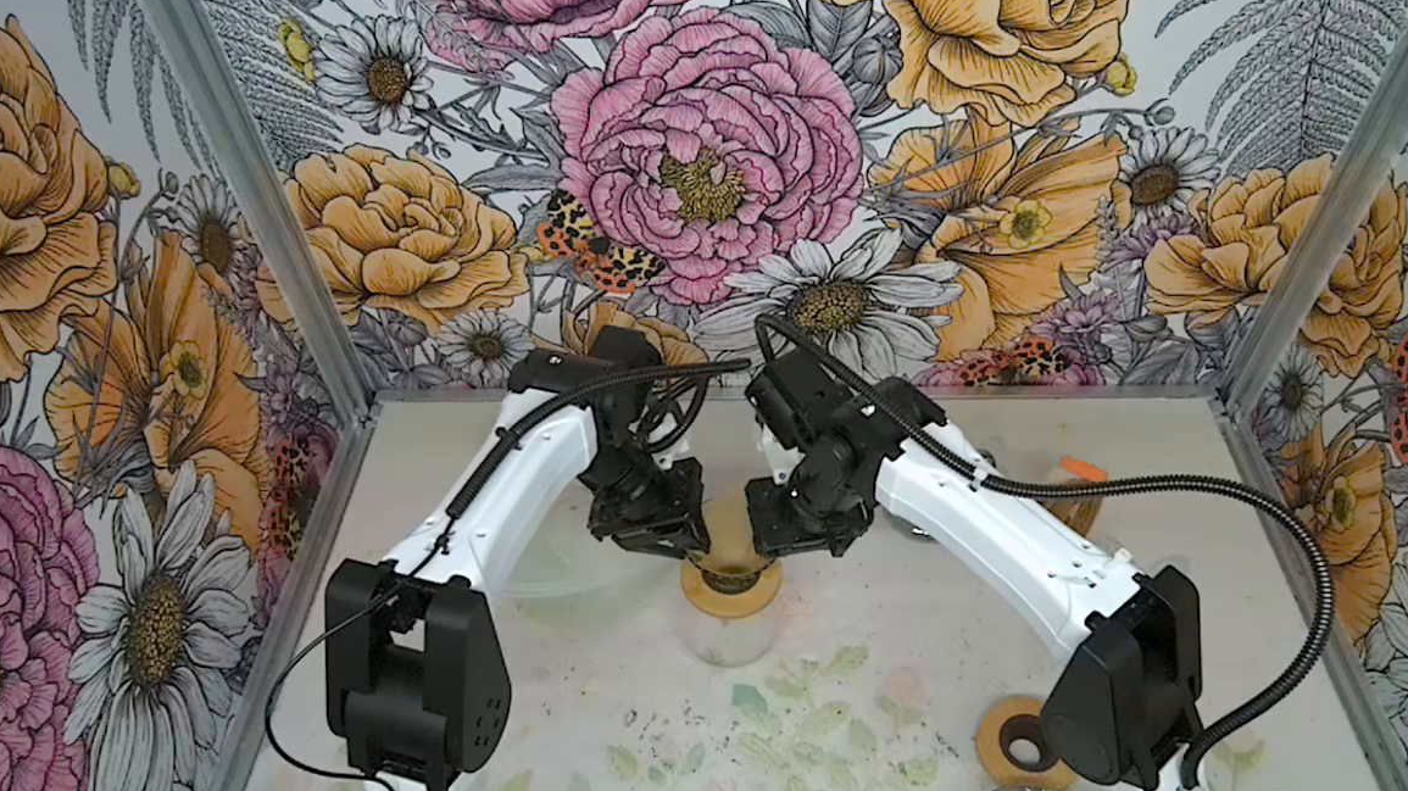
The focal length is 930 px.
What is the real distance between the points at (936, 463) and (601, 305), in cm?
67.2
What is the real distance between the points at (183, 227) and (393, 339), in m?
0.322
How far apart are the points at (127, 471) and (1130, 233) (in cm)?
108.8
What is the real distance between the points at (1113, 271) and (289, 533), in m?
1.060
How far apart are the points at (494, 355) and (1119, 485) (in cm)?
90.7
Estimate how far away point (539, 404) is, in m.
0.654
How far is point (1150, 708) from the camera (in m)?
0.583
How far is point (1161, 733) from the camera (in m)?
0.590
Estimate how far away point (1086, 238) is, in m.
1.107
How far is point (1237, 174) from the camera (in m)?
1.050
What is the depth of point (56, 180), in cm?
74.9
